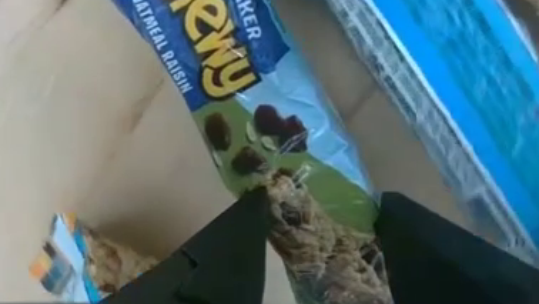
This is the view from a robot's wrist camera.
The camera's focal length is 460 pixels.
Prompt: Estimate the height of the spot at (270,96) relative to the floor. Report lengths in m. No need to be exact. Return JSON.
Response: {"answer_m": 0.02}

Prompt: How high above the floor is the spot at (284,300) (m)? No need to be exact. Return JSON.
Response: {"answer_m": 0.00}

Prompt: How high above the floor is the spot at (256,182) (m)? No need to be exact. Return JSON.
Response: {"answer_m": 0.02}

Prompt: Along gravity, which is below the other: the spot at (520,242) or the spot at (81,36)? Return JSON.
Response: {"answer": "spot at (81,36)"}

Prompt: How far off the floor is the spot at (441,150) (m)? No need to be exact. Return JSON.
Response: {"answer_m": 0.02}

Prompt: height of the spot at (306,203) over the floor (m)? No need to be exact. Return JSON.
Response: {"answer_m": 0.02}

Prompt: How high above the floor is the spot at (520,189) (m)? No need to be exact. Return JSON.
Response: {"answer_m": 0.02}

